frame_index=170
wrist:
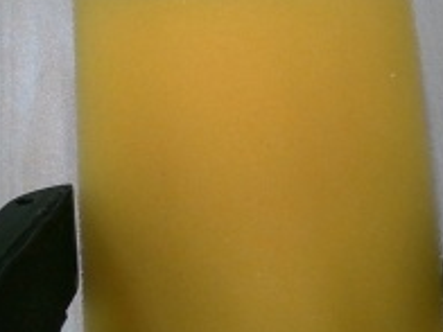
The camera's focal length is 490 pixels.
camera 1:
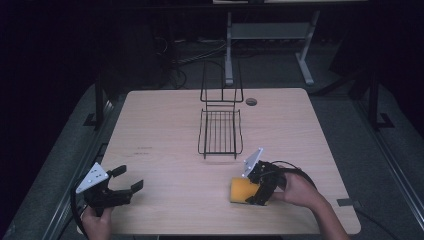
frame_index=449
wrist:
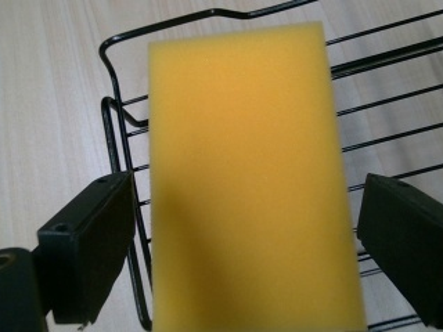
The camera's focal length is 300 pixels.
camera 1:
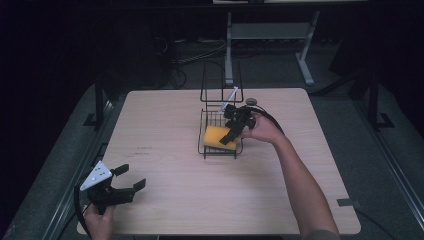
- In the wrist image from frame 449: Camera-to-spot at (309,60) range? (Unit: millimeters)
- 112 mm
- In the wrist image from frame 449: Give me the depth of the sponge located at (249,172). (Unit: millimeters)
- 106 mm
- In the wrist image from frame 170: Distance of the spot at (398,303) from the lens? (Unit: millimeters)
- 77 mm
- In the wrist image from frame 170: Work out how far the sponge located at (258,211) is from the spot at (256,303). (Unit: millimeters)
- 15 mm
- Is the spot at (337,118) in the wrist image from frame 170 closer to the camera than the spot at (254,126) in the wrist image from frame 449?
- yes
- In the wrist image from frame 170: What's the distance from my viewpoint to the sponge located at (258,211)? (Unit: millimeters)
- 78 mm
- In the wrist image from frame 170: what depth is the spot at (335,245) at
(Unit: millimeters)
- 78 mm
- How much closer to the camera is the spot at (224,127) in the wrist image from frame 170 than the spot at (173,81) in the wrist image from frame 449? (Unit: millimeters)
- 36 mm
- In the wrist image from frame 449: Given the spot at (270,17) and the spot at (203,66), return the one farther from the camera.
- the spot at (270,17)
